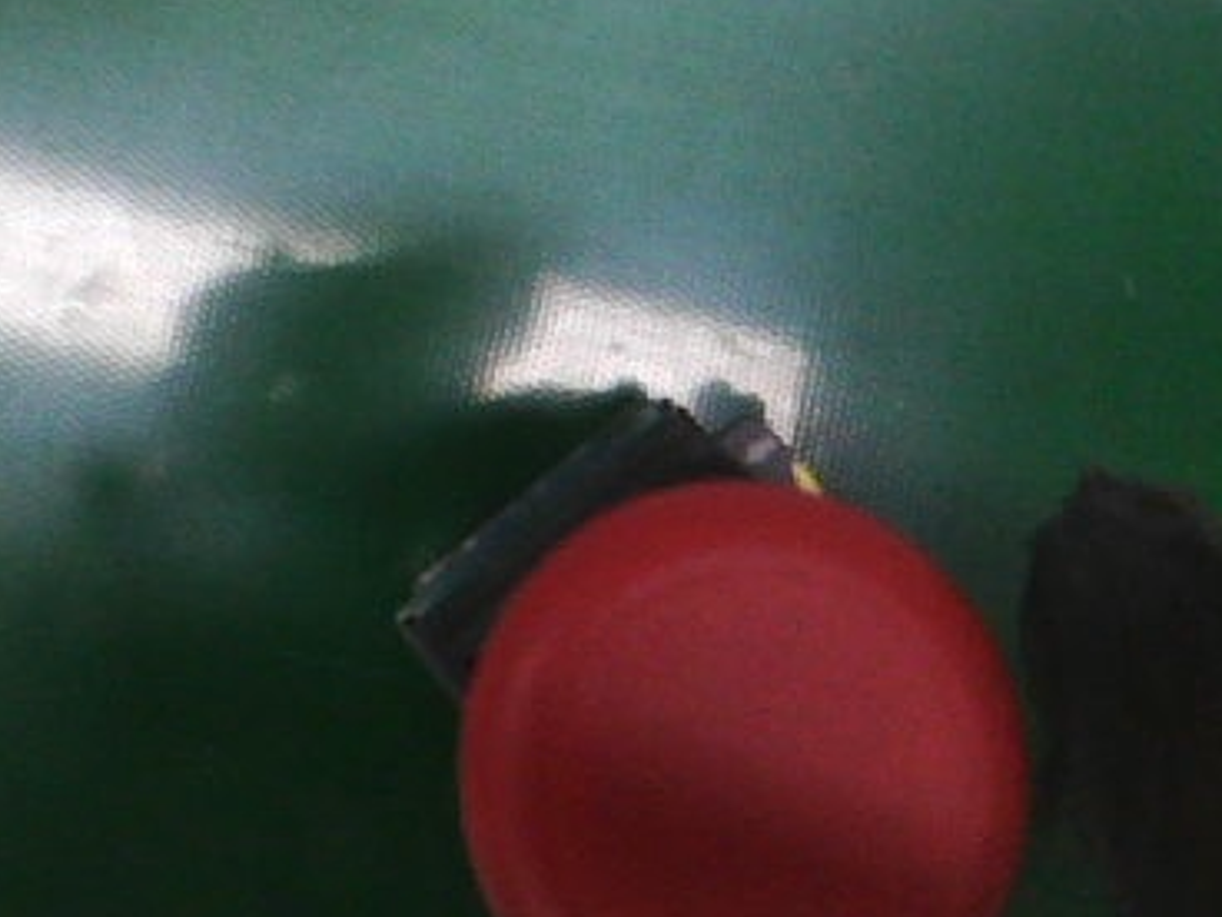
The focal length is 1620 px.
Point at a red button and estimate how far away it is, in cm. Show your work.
Position in the image: (742, 752)
Endpoints: (463, 777), (1027, 777)
Apparent size = 1027 - 463 = 564 px
Physical size ≈ 3.9 cm
Distance from the camera = focal length · physical size / apparent size = 1620 · 3.9 / 564 = 11.2 cm
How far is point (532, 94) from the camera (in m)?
0.18
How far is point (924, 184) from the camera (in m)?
0.18
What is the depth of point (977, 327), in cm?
18.5
